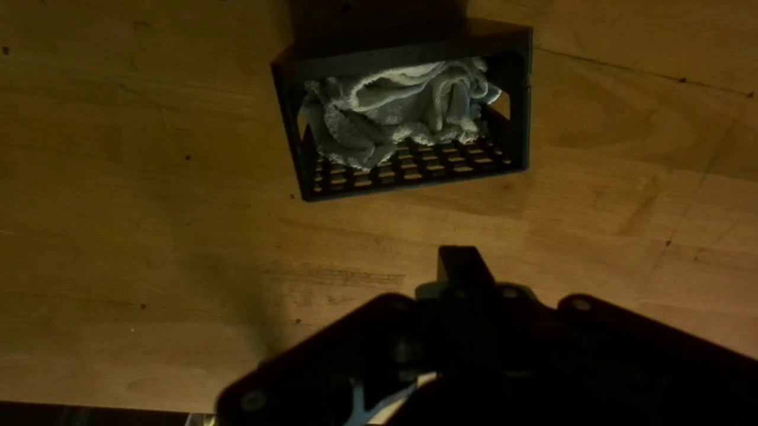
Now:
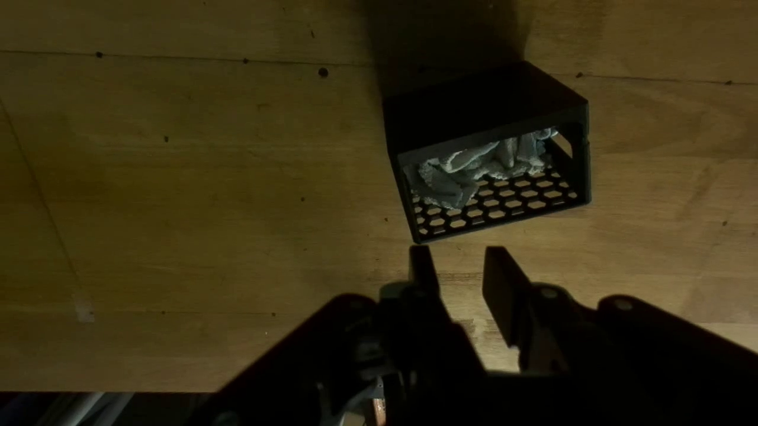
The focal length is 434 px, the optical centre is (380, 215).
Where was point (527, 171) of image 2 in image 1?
[457, 138]
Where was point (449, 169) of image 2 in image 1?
[354, 105]
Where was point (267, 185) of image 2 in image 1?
[143, 133]
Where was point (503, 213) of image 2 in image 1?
[421, 175]
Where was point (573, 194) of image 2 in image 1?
[508, 161]
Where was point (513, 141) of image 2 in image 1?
[442, 94]
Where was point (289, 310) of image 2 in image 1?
[164, 302]
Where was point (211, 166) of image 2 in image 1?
[67, 98]
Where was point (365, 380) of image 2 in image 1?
on the gripper
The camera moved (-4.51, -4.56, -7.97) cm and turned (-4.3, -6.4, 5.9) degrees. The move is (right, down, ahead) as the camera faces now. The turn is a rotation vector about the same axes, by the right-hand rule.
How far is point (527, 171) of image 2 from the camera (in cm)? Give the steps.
Same point in image 1: (457, 138)
Lens distortion: small
With the camera's turn undone = (457, 138) rotated by (4.3, 6.4, -5.9) degrees = (499, 91)
Disparity in y = 91 - 171 = -80 px
Pixels from centre = 91 - 215 = -124 px
Depth = (focal length · move down - pixels from centre · move ahead) / disparity = (434 · (-4.56) - (-124) · (-7.97)) / (-80) = (-1979.04 - 988.28) / (-80) = -2967.32 / (-80) = 37.1 cm
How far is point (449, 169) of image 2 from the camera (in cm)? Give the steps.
Same point in image 1: (354, 105)
Lens distortion: small
With the camera's turn undone = (354, 105) rotated by (4.3, 6.4, -5.9) degrees = (389, 71)
Disparity in y = 71 - 169 = -98 px
Pixels from centre = 71 - 215 = -144 px
Depth = (focal length · move down - pixels from centre · move ahead) / disparity = (434 · (-4.56) - (-144) · (-7.97)) / (-98) = (-1979.04 - 1147.68) / (-98) = -3126.72 / (-98) = 31.9 cm
